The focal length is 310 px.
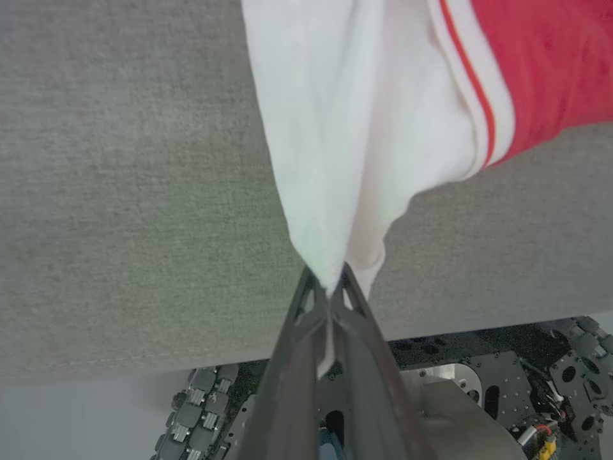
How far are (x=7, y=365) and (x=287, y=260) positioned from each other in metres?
0.143

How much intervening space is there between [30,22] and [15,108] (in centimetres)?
3.3

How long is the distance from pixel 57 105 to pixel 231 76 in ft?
0.225

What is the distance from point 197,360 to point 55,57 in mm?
145

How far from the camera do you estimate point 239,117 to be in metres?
0.131

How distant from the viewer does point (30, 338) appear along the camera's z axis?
0.494 ft

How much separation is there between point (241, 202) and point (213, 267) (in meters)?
0.033

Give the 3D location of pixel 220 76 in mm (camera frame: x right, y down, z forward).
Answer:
(-34, -62, 126)

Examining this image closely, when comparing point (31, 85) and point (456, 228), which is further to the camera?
point (456, 228)

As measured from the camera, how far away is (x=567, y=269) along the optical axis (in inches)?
7.32

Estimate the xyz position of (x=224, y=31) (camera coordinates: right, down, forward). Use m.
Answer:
(-0.032, -0.078, 0.122)

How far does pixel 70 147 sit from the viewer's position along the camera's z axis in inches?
5.09

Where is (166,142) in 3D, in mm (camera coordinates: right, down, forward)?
(-57, -36, 132)

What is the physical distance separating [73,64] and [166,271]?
0.294 feet

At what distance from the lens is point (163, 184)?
0.446 feet

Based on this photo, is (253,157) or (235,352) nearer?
(253,157)

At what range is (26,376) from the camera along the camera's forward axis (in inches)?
6.23

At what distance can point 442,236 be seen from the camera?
0.557 ft

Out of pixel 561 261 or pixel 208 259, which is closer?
pixel 208 259

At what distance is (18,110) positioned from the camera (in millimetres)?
124

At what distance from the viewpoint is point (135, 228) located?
0.140 metres
